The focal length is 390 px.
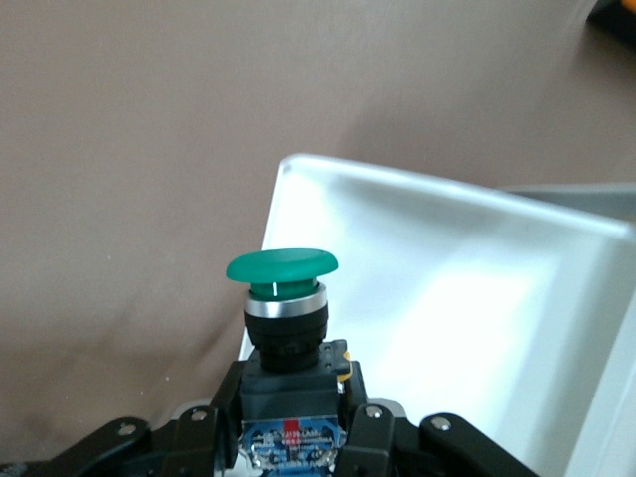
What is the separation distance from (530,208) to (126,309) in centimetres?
31.4

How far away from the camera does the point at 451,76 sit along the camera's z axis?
283mm

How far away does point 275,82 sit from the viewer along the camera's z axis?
0.283 m

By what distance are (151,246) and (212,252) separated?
4.8cm

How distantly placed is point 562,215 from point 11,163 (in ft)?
1.316

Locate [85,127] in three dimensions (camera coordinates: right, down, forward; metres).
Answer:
(-0.176, -0.085, 0.286)

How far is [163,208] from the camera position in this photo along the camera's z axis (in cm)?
29.7

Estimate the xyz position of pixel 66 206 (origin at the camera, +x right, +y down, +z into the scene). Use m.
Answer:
(-0.197, -0.026, 0.296)

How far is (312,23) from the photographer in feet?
0.906

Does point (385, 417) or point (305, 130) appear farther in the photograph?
point (305, 130)

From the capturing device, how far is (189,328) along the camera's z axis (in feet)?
1.028

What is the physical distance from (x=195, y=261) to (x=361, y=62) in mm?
198

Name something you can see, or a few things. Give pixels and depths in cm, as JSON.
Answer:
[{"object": "button", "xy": [281, 295], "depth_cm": 12.9}]

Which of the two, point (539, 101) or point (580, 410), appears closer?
point (580, 410)

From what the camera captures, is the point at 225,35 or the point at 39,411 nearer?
the point at 225,35

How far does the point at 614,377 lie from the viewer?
0.737 feet

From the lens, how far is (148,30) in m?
0.276

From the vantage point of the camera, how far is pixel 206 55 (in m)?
0.279
